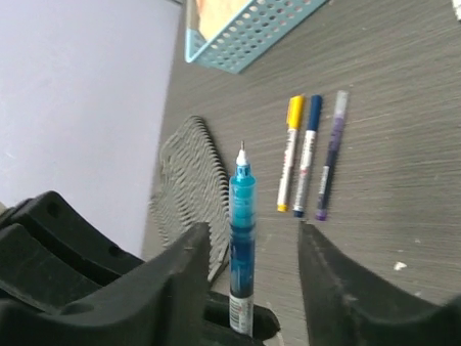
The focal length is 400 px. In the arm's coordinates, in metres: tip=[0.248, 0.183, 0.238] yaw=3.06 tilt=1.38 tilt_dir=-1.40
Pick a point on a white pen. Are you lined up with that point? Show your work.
White pen: at (294, 114)
Spot straight below the gripper: (250, 228)
Error right in the picture: about -0.186 m, after correcting for the viewing angle (in raw pixels, the point is right of the landing spot)
Error up in the picture: about 0.216 m
Picture right, in the arm's axes = (cos(yaw), sin(yaw)) = (cos(3.06), sin(3.06)) = (-0.997, 0.082)
Picture up, in the arm's axes = (-sin(yaw), cos(yaw)) = (-0.082, -0.997)
Move = error right * picture right + error up * picture up = -0.186 * (-0.997, 0.082) + 0.216 * (-0.082, -0.997) = (0.168, -0.231) m
Goal = tip + move = (0.248, 0.183) + (0.168, -0.231) = (0.416, -0.048) m
Distance to move = sqrt(0.168^2 + (-0.231)^2) = 0.286 m
Lined up (within 0.02 m)? 0.286 >= 0.02, so no
